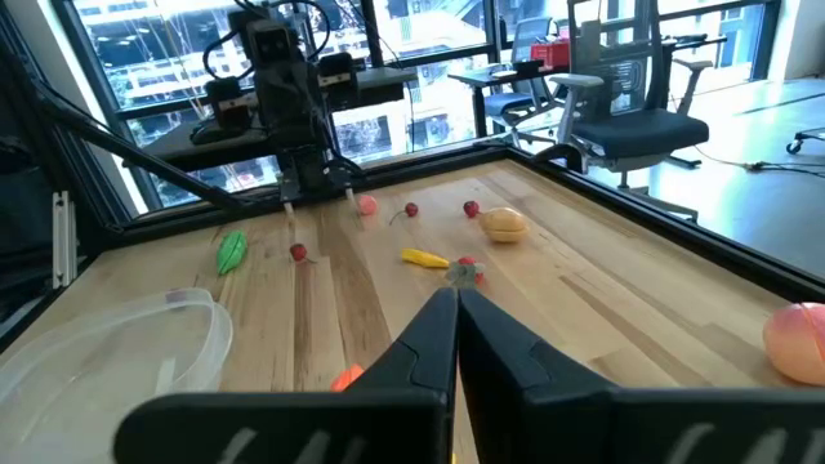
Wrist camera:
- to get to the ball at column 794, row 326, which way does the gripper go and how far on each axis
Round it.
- Right by 9 in / down by 4 in / forward by 5 in.
